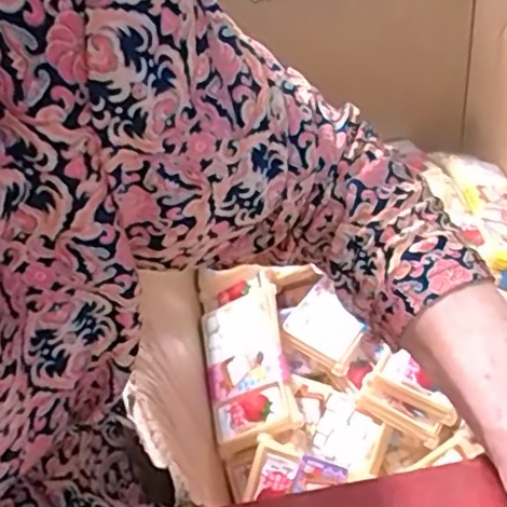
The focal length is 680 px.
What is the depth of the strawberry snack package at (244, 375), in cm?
60.0
